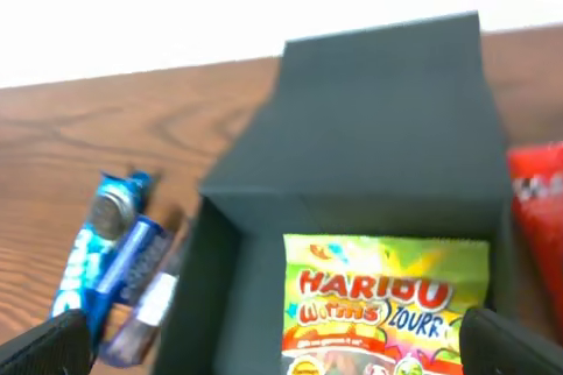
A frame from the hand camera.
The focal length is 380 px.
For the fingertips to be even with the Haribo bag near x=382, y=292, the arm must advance 0.14 m.
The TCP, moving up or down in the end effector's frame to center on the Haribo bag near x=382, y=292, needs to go 0.09 m down.
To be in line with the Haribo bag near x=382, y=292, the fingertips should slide 0.08 m right.
